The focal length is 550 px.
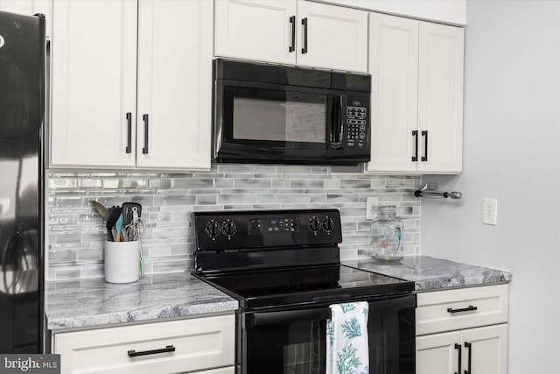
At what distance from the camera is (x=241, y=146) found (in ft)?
7.13

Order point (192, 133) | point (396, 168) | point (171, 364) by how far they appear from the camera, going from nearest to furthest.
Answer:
point (171, 364), point (192, 133), point (396, 168)

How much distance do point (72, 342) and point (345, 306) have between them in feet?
3.03

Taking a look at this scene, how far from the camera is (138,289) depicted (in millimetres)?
2037

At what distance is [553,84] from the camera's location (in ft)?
7.39

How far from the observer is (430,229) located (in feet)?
9.62

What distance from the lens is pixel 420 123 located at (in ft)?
8.55

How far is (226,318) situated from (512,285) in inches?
53.2

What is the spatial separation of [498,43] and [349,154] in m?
0.89

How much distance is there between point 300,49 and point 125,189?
37.6 inches

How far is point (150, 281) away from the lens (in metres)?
2.19

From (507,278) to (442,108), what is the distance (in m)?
0.85

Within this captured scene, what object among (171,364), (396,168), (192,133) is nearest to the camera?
(171,364)

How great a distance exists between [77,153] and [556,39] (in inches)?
76.4

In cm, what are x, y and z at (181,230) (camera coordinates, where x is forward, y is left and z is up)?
(243, 44, -19)

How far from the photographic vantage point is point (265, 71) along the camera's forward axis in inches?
87.2

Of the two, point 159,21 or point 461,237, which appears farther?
point 461,237

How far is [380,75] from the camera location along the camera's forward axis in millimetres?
2506

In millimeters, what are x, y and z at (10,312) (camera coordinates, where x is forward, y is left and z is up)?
(1280, 633, -294)

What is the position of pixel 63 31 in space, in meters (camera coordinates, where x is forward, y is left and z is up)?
(1.92, 0.76, 0.54)

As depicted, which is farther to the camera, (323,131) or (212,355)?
(323,131)

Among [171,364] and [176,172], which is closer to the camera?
[171,364]

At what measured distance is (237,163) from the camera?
222 cm
